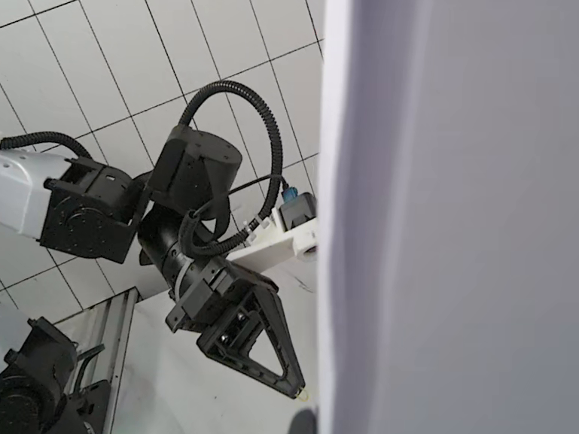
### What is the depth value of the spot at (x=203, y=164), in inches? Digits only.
17.8

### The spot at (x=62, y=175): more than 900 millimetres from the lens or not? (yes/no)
No.

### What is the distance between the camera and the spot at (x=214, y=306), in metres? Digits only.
0.425

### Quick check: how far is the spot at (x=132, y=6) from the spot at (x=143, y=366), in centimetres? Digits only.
45.9

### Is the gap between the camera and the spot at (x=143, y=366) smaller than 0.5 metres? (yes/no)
No.

